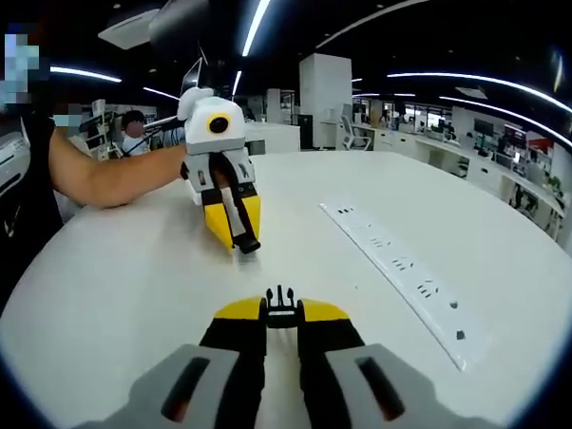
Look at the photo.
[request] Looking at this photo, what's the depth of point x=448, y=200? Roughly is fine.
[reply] Roughly 0.33 meters from the viewpoint.
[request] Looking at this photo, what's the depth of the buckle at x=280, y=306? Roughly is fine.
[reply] Roughly 0.13 meters from the viewpoint.
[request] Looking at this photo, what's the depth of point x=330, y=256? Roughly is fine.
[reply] Roughly 0.20 meters from the viewpoint.
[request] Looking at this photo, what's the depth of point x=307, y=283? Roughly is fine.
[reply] Roughly 0.17 meters from the viewpoint.
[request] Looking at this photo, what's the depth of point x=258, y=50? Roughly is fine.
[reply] Roughly 3.49 meters from the viewpoint.
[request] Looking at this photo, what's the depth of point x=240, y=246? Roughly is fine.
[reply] Roughly 0.19 meters from the viewpoint.
